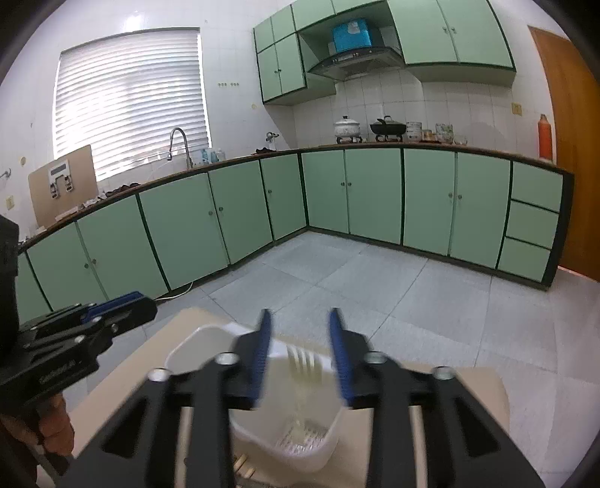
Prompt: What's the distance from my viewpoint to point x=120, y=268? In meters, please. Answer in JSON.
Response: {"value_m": 1.068}

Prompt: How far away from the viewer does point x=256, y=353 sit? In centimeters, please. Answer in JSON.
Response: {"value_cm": 8.2}

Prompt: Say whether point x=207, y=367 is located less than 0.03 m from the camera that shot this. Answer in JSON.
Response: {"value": false}

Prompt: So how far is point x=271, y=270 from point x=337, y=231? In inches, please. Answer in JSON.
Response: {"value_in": 28.0}

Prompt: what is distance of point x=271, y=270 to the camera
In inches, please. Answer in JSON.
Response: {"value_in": 61.4}

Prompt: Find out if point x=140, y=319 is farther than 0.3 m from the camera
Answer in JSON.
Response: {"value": false}

